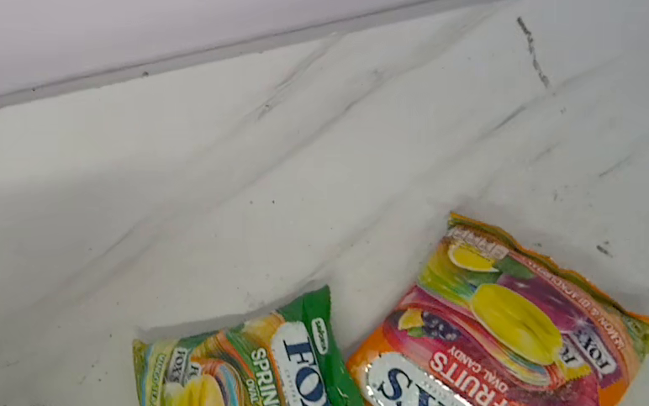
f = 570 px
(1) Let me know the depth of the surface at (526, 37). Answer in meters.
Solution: 0.550 meters.
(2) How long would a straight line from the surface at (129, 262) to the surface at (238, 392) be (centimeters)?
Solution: Roughly 15.5 centimeters in a straight line.
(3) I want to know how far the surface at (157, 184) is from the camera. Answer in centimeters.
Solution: About 50.8 centimeters.
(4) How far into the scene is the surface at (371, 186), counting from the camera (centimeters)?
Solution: Its depth is about 49.7 centimeters.
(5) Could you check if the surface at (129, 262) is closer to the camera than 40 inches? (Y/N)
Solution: Y.
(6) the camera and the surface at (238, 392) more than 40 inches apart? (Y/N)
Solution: N.
